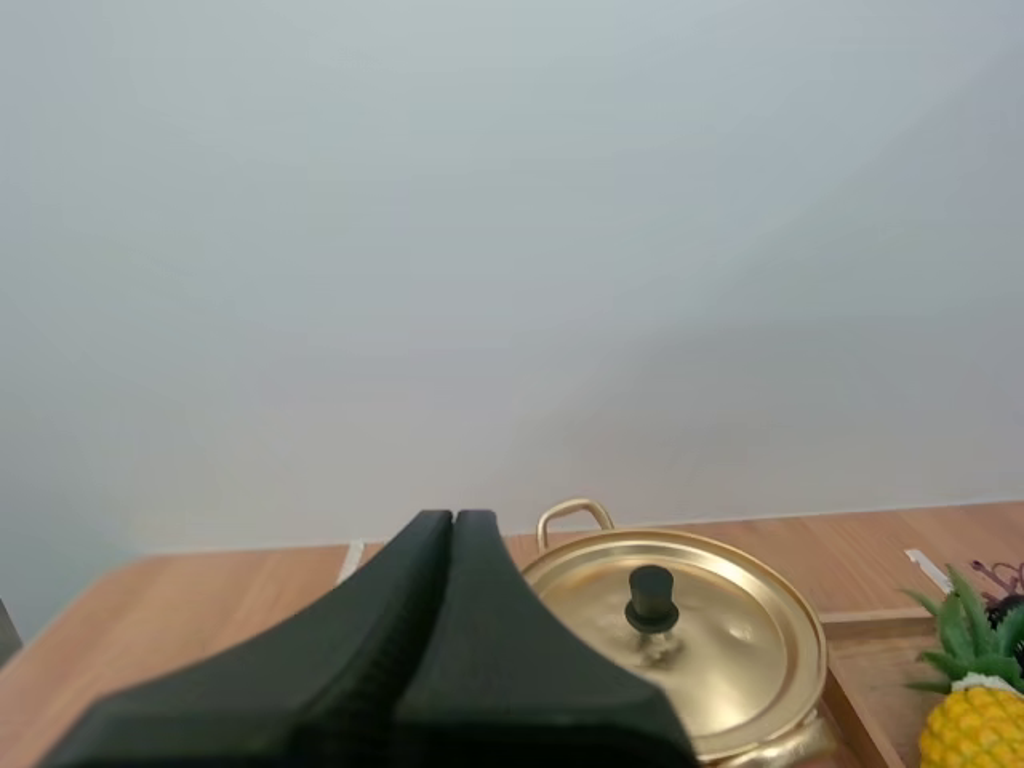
### Tell me the width of the knob at 648,594 in the real world.
2 centimetres

### How big is the knob at 648,594 along its longest side?
A: 2 centimetres B: 3 centimetres
B: 3 centimetres

### please estimate depth for the knob at 648,594
A: 20 centimetres B: 75 centimetres C: 31 centimetres D: 48 centimetres
C: 31 centimetres

